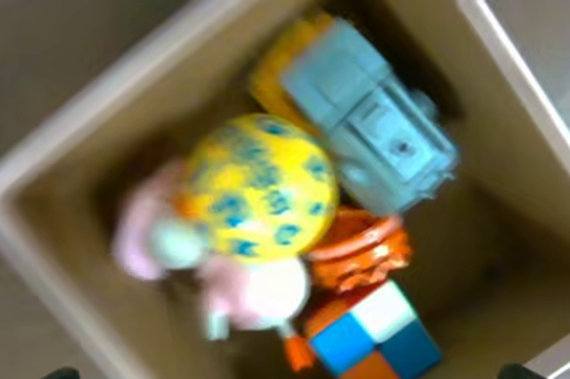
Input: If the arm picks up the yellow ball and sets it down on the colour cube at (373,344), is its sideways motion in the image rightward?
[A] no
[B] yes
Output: B
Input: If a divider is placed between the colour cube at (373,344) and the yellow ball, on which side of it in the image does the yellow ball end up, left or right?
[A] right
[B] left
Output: B
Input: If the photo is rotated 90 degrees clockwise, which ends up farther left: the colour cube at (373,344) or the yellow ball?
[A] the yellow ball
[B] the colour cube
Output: B
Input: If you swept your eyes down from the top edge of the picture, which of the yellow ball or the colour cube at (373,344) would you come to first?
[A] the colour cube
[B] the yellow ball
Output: B
